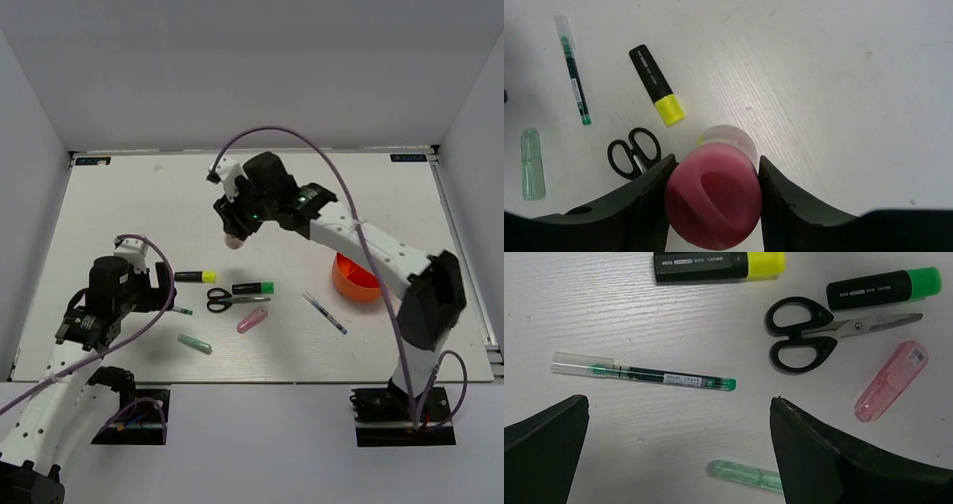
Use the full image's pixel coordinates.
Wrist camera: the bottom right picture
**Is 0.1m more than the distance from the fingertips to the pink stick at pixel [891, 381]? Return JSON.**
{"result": false}

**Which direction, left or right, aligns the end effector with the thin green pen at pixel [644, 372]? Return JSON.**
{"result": "left"}

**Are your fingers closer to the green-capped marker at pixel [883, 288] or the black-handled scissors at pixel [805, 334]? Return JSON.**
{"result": "black-handled scissors"}

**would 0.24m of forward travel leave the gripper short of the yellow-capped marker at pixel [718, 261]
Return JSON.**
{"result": false}

